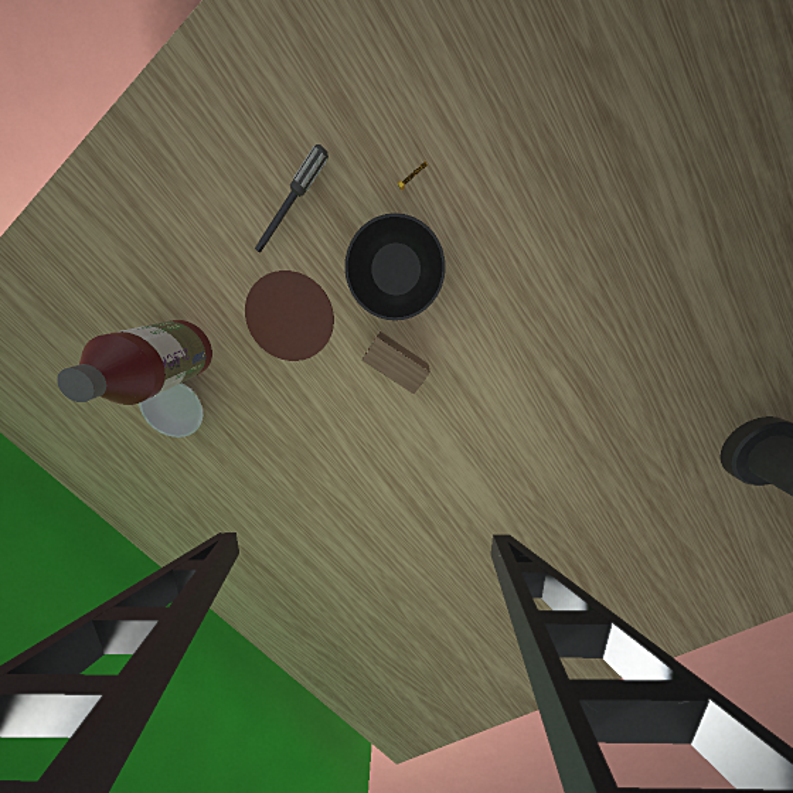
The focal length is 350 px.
What's the remaining forward stroke to the bowl seen at (394, 266)? Roughly 327 millimetres ahead of the tips.
How much approach distance remains between the fingertips and the block? About 293 millimetres along the axis.
Is the gripper currently to the right of the bolt, so that it must move left? Write 1 for yes and 0 for no. 0
Is the gripper to the left of the coaster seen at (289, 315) in the image? Write 1 for yes and 0 for no. 0
the screwdriver less than 200 millimetres from the end effector fingertips
Write 1 for yes and 0 for no. 0
am I lined up on the bowl seen at (394, 266) to within 50 millimetres
Write 1 for yes and 0 for no. 0
